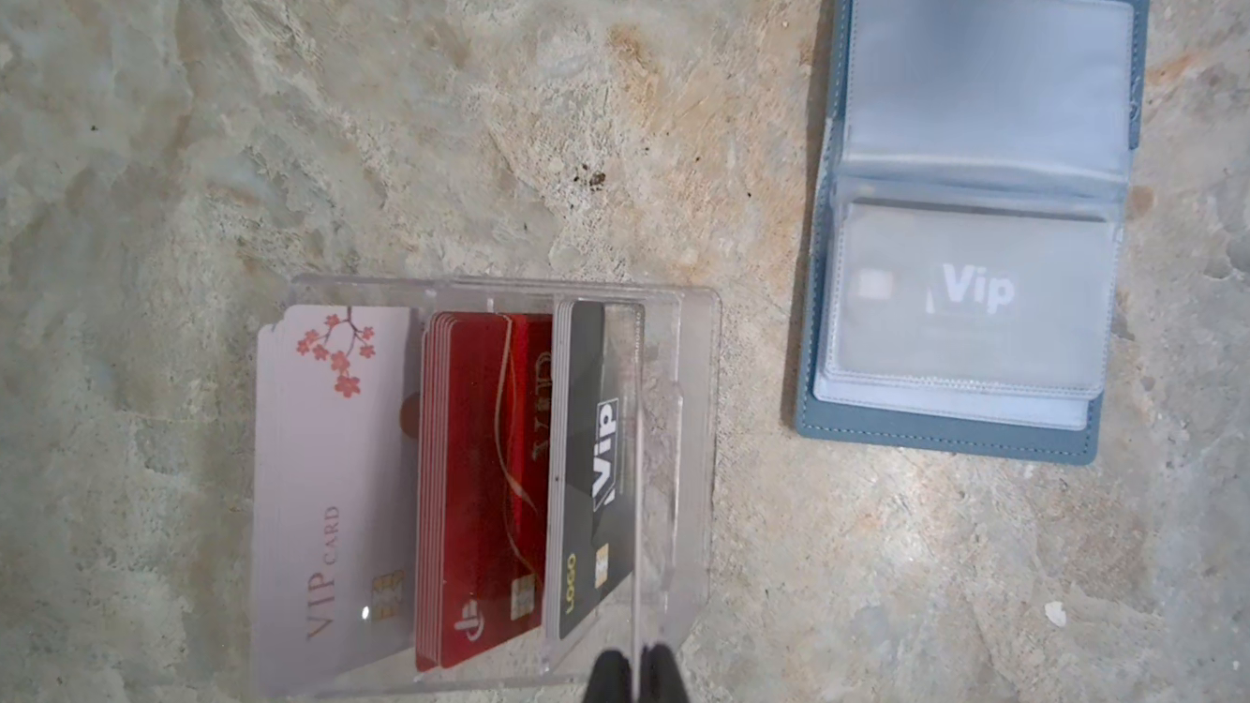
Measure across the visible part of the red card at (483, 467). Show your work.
True size ≈ 8.7 cm
Edges: (479, 654), (488, 313)
Size in the image = √((488 − 479)² + (654 − 313)²) = 341 px
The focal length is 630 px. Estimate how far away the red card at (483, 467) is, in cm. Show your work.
Depth = focal length × true size ÷ size in the image = 630 × 8.7 ÷ 341 = 16.1 cm
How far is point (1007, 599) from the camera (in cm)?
22.3
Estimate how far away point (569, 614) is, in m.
0.173
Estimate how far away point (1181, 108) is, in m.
0.217
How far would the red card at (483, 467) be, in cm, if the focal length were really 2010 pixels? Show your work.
Depth = focal length × true size ÷ size in the image = 2010 × 8.7 ÷ 341 = 51.3 cm
